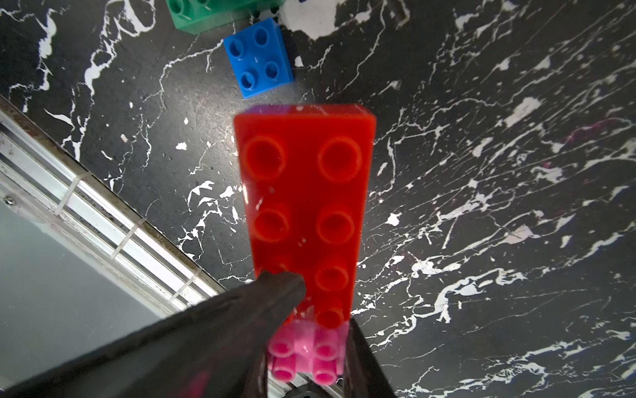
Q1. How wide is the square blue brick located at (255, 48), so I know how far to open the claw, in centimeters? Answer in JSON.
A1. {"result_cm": 3.3}

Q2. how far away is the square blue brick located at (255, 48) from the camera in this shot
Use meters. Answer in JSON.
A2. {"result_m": 0.129}

